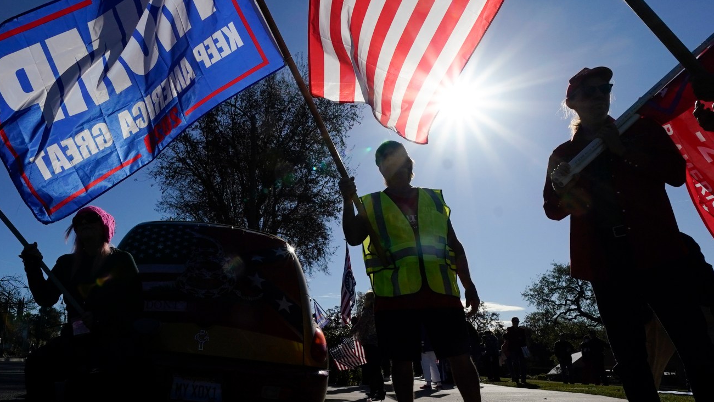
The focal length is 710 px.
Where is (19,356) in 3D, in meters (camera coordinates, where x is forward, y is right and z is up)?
(41.17, -19.88, -9.12)

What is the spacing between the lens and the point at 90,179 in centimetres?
512

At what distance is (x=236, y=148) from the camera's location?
97.3 ft

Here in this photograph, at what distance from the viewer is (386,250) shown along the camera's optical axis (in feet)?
14.3

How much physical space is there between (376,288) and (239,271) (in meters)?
0.85

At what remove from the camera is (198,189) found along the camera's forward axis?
3120 centimetres

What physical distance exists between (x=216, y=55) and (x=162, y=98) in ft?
1.75

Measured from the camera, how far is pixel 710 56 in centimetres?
607

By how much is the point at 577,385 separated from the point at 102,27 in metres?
13.7

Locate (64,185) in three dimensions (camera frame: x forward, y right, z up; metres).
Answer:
(5.04, -2.13, 0.11)

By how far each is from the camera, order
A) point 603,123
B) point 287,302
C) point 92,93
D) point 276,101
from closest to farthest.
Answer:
point 603,123 → point 287,302 → point 92,93 → point 276,101

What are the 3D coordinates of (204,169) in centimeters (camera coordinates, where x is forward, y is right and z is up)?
(2999, -650, 135)

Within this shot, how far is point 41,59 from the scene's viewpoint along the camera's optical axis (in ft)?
16.9

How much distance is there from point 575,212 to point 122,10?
12.2ft

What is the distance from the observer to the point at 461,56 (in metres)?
4.42

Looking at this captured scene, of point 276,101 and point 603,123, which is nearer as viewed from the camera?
point 603,123

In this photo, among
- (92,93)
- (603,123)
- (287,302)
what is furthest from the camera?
(92,93)

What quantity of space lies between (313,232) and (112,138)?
26697mm

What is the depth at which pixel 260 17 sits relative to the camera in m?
5.44

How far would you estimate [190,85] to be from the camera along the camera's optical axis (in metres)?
5.42

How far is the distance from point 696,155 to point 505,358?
15.6 meters

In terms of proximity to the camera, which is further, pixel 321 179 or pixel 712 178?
pixel 321 179

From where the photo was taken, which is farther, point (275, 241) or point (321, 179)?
point (321, 179)
